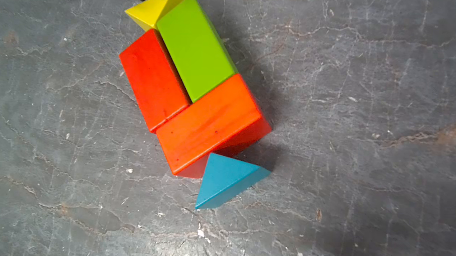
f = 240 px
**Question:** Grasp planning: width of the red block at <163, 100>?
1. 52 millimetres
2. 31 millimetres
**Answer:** 2

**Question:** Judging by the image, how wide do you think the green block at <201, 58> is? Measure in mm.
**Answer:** 31 millimetres

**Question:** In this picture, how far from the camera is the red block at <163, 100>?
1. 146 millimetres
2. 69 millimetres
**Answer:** 1

